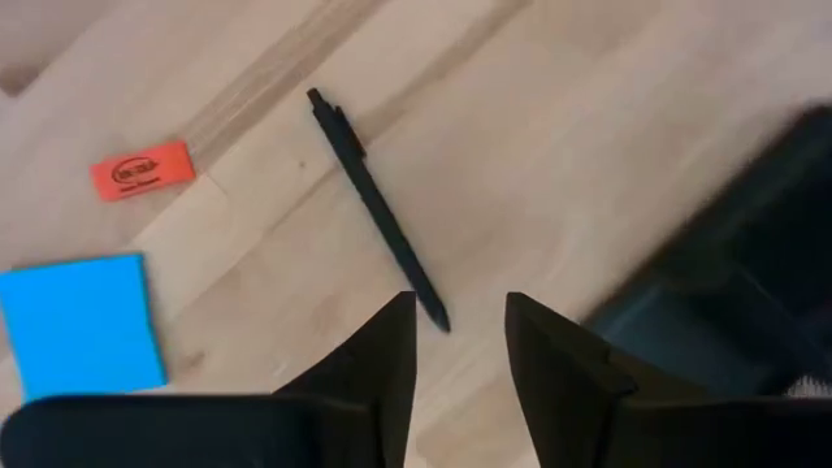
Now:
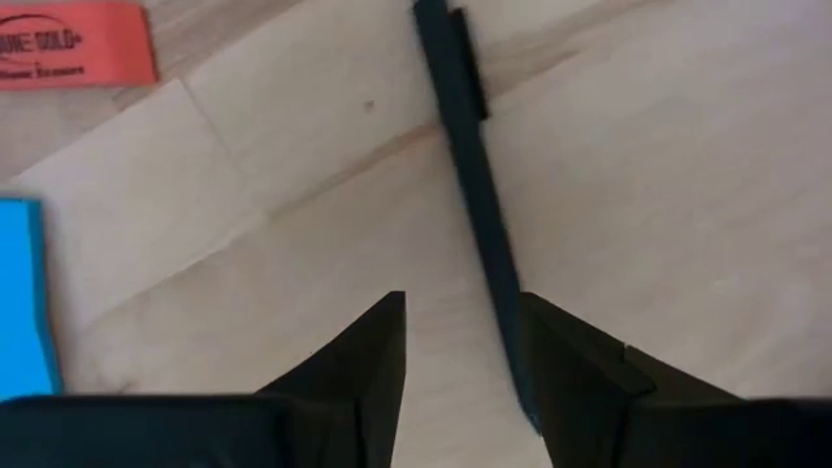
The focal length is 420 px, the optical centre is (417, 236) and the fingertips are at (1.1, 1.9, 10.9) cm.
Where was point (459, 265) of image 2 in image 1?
[372, 241]
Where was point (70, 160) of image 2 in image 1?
[156, 227]
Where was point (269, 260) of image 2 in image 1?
[269, 261]
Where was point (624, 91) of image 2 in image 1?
[438, 125]
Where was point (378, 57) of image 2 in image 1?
[302, 139]
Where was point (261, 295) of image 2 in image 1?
[269, 283]
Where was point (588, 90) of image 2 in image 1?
[417, 129]
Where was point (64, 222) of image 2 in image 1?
[155, 263]
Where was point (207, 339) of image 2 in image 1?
[242, 316]
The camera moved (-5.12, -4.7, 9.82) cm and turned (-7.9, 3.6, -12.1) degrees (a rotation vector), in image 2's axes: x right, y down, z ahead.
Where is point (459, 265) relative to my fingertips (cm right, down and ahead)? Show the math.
Match in image 1: (372, 241)
Lens distortion: small
Corrected for the turn = (372, 241) rotated by (7.9, -3.6, 12.1) degrees = (351, 170)
Parallax in x = 351 − 459 = -108 px
Pixels from centre = 351 − 417 = -66 px
Depth = (focal length × move right − pixels from centre × move ahead) / parallax = (420 × (-5.12) − (-66) × 9.82) / (-108) = (-2150.4 − (-648.12)) / (-108) = -1502.28 / (-108) = 13.9 cm
Right of the camera = (x − centre x) × depth / focal length = (459 − 417) × 13.9 / 420 = 1.4 cm
Down from the camera = (y − centre y) × depth / focal length = (265 − 236) × 13.9 / 420 = 1.0 cm
Offset = (right, down, depth) − fingertips = (1.4, 1.0, 13.9) − (1.1, 1.9, 10.9) = (0.3, -0.9, 3.0) cm
Between the fingers? no
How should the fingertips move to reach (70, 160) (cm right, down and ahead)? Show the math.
Match in image 1: (156, 227)
Lens distortion: small
Corrected for the turn = (156, 227) rotated by (7.9, -3.6, 12.1) degrees = (126, 106)
Parallax in x = 126 − 70 = 56 px
Pixels from centre = 126 − 417 = -291 px
Depth = (focal length × move right − pixels from centre × move ahead) / parallax = (420 × (-5.12) − (-291) × 9.82) / 56 = (-2150.4 − (-2857.62)) / 56 = 707.22 / 56 = 12.6 cm
Right of the camera ≈ -10.6 cm
Down from the camera ≈ -2.3 cm
Offset = (right, down, depth) − fingertips = (-10.6, -2.3, 12.6) − (1.1, 1.9, 10.9) = (-11.7, -4.2, 1.7) cm
Between the fingers? no
